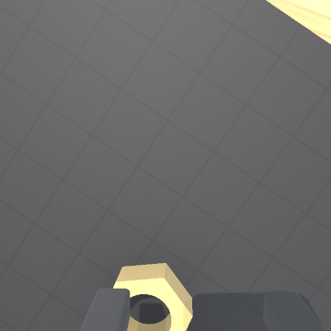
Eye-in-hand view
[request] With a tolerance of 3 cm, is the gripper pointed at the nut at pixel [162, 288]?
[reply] Yes
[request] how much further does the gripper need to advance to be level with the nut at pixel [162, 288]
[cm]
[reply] Close to 4.7 cm.
